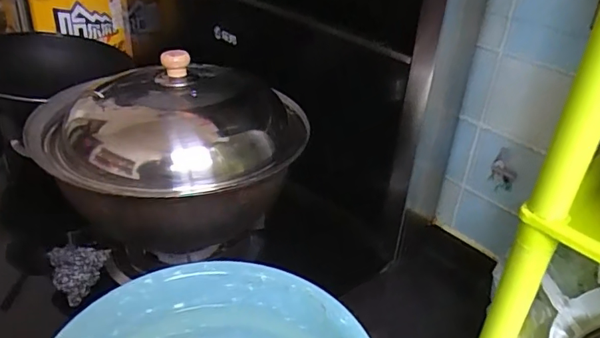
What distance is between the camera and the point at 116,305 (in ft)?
1.788

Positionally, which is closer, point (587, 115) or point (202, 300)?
point (587, 115)

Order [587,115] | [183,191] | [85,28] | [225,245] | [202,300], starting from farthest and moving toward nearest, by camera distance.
[85,28], [225,245], [202,300], [183,191], [587,115]

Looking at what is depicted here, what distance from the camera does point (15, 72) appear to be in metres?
1.129

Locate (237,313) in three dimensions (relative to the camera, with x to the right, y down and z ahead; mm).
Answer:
(-73, 169, 601)

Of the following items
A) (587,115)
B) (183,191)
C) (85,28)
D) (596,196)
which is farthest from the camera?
(85,28)

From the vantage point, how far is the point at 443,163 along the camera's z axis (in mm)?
764

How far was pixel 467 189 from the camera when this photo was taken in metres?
0.744

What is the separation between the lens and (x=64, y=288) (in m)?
0.659

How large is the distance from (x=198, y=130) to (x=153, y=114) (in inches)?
2.15

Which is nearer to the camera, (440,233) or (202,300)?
(202,300)

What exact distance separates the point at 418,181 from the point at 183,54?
0.383 meters

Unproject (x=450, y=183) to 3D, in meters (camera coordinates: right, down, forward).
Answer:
(0.225, 0.021, 0.767)

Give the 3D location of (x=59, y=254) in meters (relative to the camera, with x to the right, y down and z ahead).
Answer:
(-0.330, 0.117, 0.703)

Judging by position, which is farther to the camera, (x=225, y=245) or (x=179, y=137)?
(x=225, y=245)

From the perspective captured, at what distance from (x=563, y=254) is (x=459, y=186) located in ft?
0.737

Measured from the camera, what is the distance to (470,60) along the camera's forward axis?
2.210ft

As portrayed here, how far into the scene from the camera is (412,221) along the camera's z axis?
800 millimetres

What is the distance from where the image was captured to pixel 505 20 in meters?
0.624

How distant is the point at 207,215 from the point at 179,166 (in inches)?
2.56

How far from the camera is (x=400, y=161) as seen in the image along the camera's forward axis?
0.829 meters

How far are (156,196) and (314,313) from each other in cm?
21.4

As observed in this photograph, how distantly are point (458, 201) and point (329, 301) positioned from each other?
0.306 meters
